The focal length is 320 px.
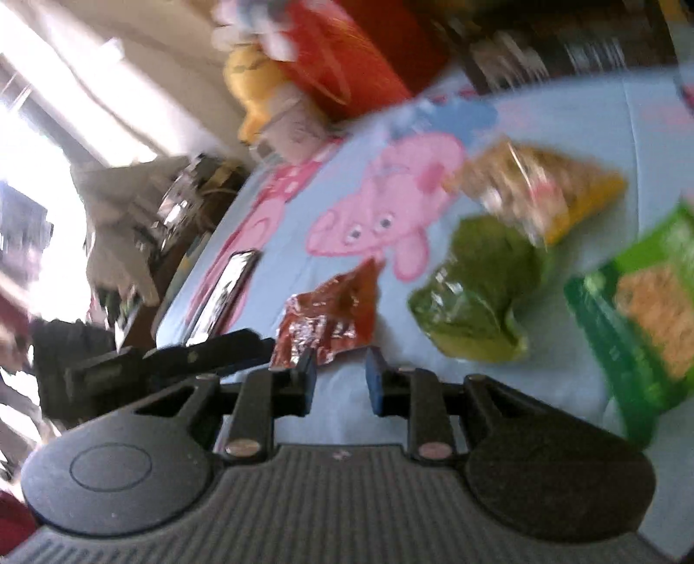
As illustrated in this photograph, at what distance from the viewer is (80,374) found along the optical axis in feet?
0.43

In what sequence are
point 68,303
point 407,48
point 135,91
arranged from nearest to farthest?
point 407,48 → point 135,91 → point 68,303

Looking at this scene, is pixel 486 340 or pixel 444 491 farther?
pixel 486 340

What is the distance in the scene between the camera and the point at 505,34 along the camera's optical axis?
168 millimetres

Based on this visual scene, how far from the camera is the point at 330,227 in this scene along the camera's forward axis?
0.840 ft

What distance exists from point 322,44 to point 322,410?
410 mm

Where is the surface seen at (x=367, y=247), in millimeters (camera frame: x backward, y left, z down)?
(-207, -18, -20)

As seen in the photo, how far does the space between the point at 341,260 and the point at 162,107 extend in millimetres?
778

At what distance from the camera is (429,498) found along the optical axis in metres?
0.04

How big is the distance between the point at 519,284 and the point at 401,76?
0.32 m

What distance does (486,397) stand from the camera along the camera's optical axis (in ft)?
0.24

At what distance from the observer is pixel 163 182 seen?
73.6cm

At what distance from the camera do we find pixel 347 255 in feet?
0.71

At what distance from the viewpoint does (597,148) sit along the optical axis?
0.12 m

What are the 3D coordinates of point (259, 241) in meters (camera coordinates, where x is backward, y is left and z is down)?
(-0.354, 0.090, -0.041)

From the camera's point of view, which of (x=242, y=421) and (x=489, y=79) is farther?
(x=489, y=79)

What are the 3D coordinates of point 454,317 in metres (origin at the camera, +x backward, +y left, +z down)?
(-0.116, -0.044, 0.015)

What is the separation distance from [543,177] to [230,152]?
2.511ft

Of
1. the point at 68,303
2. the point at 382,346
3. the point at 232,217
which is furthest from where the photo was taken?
the point at 68,303

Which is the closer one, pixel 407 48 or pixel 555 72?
pixel 555 72

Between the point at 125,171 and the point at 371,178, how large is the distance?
72.1 cm

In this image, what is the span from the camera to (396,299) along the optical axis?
165 millimetres

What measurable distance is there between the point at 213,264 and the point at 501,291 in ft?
1.31
